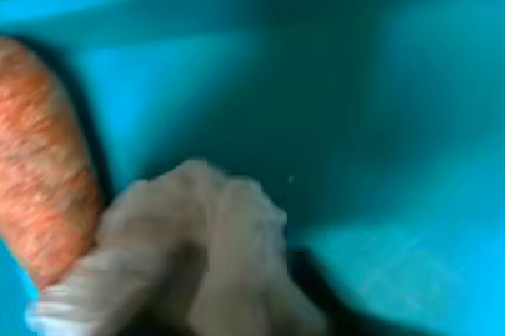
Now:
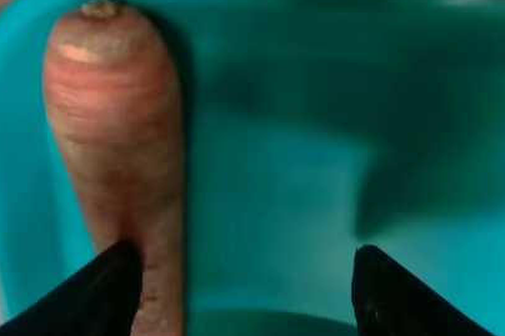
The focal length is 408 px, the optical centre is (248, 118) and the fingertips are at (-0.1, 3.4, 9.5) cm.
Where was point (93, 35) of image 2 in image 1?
out of view
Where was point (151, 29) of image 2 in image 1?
[24, 48]
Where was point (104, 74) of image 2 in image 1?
out of view
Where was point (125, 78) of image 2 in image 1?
[3, 91]
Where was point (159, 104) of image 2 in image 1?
[43, 109]
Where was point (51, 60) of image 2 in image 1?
out of view
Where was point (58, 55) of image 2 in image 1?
out of view
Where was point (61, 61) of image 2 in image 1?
out of view
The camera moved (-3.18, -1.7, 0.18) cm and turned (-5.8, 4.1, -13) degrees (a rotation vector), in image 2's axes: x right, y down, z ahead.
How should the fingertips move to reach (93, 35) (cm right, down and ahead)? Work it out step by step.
Same point in image 1: out of view, so can't triangulate
Estimated depth ≈ 8.0 cm
Right of the camera = (x − centre x) × depth / focal length = (93 − 248) × 8.0 / 408 = -3.0 cm
Down from the camera = (y − centre y) × depth / focal length = (35 − 118) × 8.0 / 408 = -1.6 cm
Offset = (right, down, depth) − fingertips = (-3.0, -1.6, 8.0) − (-0.1, 3.4, 9.5) = (-2.9, -5.0, -1.5) cm
Between the fingers? no
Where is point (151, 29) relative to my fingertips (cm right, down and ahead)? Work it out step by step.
Same point in image 1: (24, 48)
Lens distortion: small
Corrected for the turn = (24, 48) rotated by (5.8, -4.1, 13) degrees = (5, -55)
Disparity in x = 5 − 151 = -146 px
Pixels from centre = 5 − 248 = -243 px
Depth = (focal length × move right − pixels from centre × move ahead) / disparity = (408 × (-3.18) − (-243) × 0.18) / (-146) = (-1297.44 − (-43.74)) / (-146) = -1253.7 / (-146) = 8.6 cm
Right of the camera = (x − centre x) × depth / focal length = (151 − 248) × 8.6 / 408 = -2.0 cm
Down from the camera = (y − centre y) × depth / focal length = (29 − 118) × 8.6 / 408 = -1.9 cm
Offset = (right, down, depth) − fingertips = (-2.0, -1.9, 8.6) − (-0.1, 3.4, 9.5) = (-1.9, -5.3, -0.9) cm
Between the fingers? no
